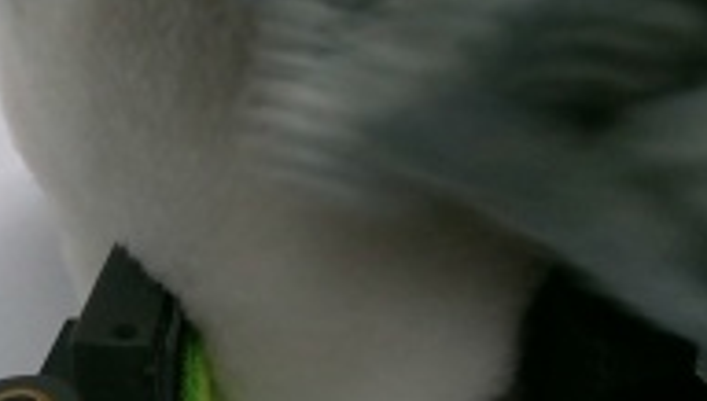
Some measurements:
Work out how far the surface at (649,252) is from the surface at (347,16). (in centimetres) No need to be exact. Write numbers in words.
Three centimetres.
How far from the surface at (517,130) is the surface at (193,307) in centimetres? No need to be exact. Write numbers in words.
Four centimetres.
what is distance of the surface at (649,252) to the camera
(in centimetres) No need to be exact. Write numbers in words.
Seven centimetres.
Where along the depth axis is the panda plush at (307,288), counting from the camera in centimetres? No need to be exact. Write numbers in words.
Eight centimetres.
